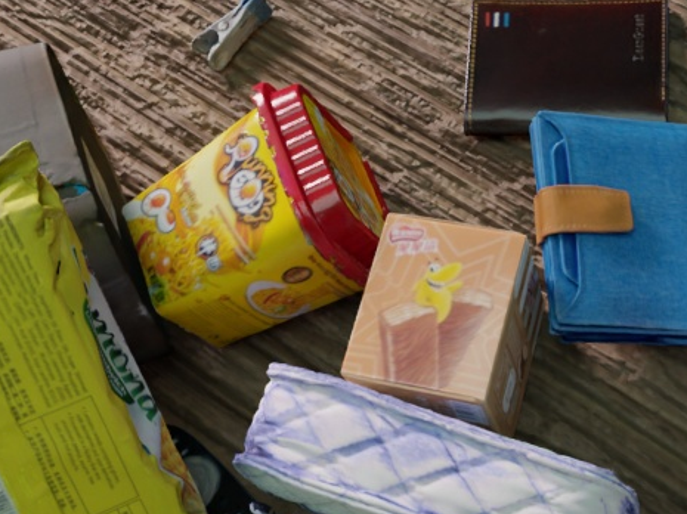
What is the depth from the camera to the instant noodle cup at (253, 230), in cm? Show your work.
Edge pixels: (156, 312), (351, 134)
Real span across the line of sight: about 14.9 cm
Span in pixels = sqrt((351 - 156)^2 + (312 - 134)^2) = 264 px
Focal length: about 1360 px
Distance = focal length * real span / span in pixels = 1360 * 14.9 / 264 = 76.8 cm
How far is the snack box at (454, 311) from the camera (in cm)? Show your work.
Edge pixels: (485, 226), (431, 410)
Real span across the line of sight: about 10.2 cm
Span in pixels = sqrt((485 - 431)^2 + (410 - 226)^2) = 192 px
Distance = focal length * real span / span in pixels = 1360 * 10.2 / 192 = 72.2 cm
